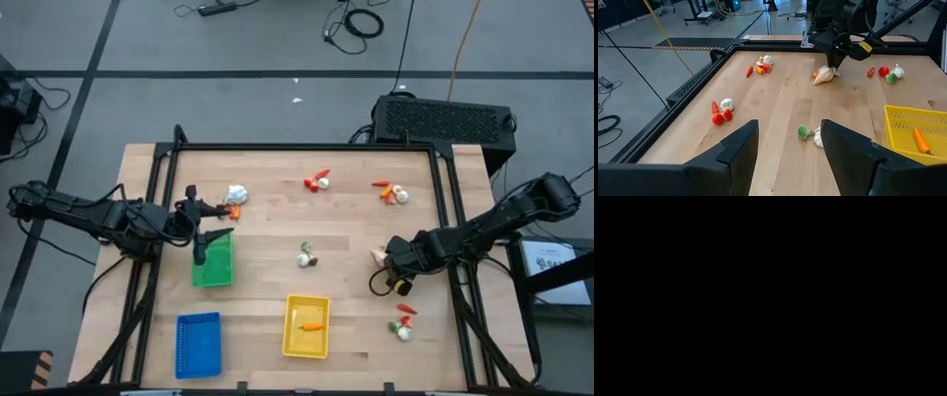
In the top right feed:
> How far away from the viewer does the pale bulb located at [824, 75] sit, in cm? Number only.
51.7
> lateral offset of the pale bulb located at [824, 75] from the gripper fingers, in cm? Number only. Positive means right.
13.6
